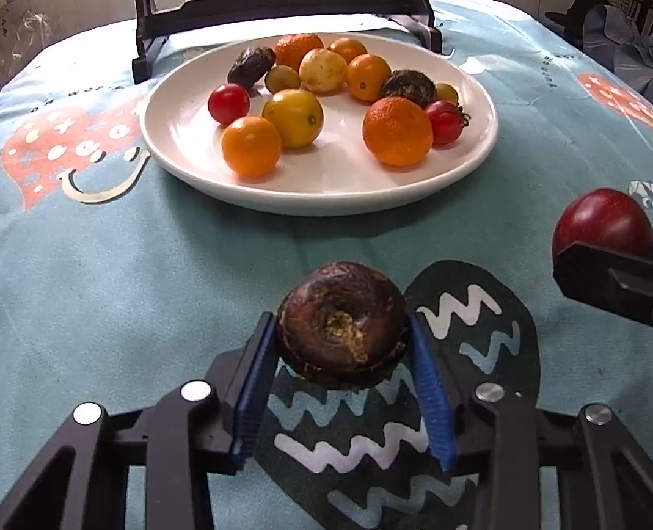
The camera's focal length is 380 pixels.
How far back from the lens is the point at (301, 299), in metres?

0.117

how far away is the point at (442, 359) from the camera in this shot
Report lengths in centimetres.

9.5

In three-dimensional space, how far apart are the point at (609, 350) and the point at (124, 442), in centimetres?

20.8

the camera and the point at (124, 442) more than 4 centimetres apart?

yes

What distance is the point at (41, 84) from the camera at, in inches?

12.8

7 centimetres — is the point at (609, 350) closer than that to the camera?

no

